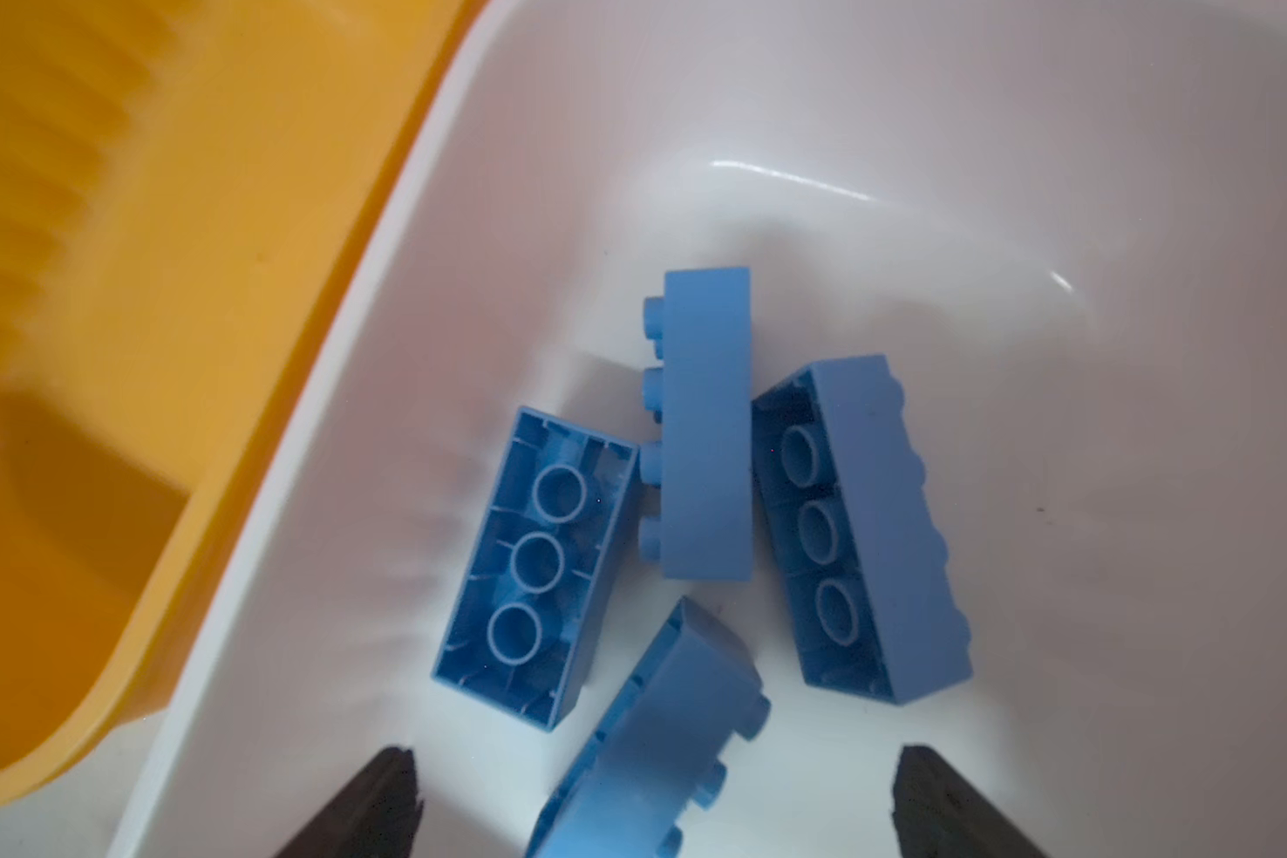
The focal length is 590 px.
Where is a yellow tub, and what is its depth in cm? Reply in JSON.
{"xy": [136, 105], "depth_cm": 20.0}
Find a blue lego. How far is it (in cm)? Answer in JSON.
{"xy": [881, 628], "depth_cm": 11.2}
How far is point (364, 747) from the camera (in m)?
0.147
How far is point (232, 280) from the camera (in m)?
0.192
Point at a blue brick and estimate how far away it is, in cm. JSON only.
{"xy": [520, 638], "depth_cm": 13.9}
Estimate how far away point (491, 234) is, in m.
0.127
